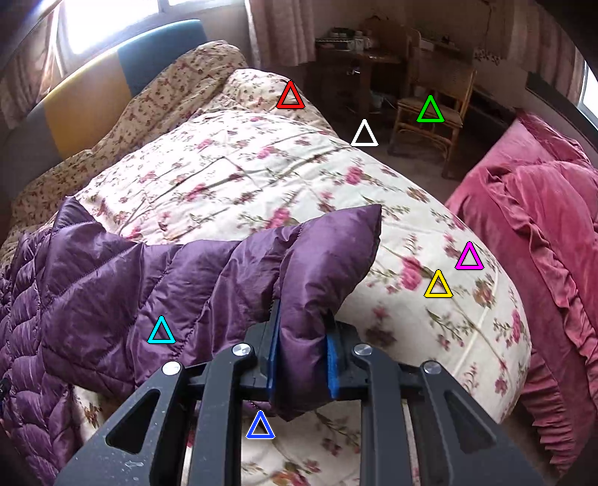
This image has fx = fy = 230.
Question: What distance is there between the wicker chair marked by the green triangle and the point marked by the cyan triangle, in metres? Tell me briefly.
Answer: Looks like 1.312m.

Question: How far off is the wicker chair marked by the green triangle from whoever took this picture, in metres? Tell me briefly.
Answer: 0.860m or so.

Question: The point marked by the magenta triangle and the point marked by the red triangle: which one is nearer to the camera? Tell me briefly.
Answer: Going with the point marked by the magenta triangle.

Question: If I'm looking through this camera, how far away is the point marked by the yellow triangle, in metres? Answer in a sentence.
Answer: It's roughly 0.159m from the lens.

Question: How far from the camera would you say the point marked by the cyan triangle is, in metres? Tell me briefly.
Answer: About 0.128m from the camera.

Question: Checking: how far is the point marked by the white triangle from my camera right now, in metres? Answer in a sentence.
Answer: It's about 1.277m away.

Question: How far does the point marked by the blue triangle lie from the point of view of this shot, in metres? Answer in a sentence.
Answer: It's about 0.113m away.

